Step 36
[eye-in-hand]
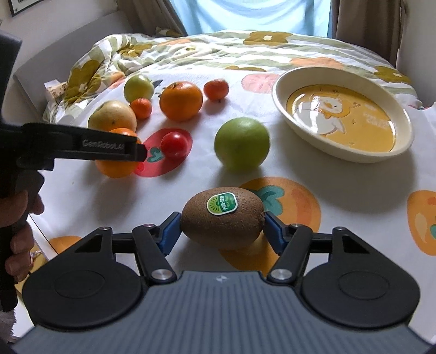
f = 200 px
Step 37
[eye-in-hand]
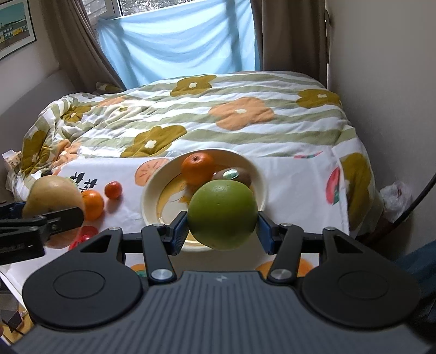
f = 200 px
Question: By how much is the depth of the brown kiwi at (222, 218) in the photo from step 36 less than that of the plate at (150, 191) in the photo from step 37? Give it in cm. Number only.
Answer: 21.3

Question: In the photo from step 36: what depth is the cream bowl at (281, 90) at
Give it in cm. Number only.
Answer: 25.0

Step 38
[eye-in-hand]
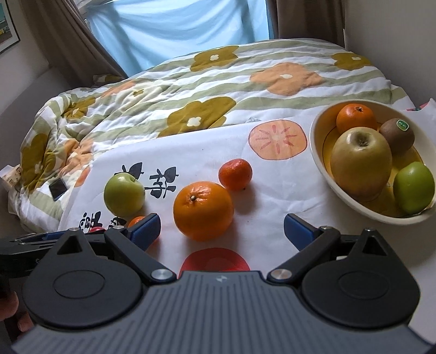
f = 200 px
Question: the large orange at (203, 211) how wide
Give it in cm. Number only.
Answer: 6.0

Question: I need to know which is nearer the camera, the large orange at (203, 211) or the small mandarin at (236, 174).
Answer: large orange

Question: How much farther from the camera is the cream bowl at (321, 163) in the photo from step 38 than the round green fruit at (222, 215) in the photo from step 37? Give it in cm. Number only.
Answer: 7.7

